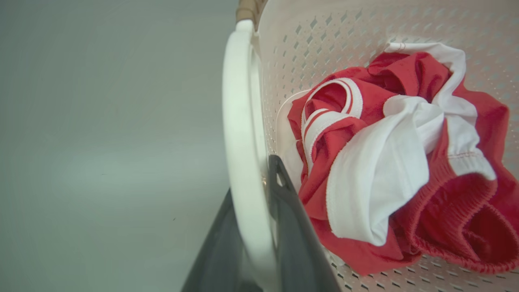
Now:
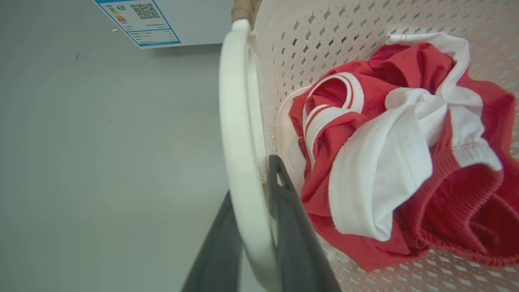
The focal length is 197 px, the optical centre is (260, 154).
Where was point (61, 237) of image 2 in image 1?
[110, 82]
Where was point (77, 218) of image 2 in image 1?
[119, 72]
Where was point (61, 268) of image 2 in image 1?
[110, 100]
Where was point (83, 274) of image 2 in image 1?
[125, 101]
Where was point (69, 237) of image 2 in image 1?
[115, 82]
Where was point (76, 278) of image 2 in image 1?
[120, 103]
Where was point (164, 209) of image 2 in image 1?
[171, 65]
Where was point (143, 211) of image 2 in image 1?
[159, 66]
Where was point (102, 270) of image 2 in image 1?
[136, 98]
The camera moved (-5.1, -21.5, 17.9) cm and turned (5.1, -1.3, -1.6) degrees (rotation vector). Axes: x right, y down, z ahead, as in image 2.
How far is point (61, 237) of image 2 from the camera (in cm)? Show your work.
Same point in image 1: (110, 82)
Lens distortion: too large to triangulate
Depth by eye: about 21.8 cm
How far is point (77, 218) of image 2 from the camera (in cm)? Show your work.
Same point in image 1: (119, 72)
Lens distortion: too large to triangulate
Depth by eye: about 22.2 cm
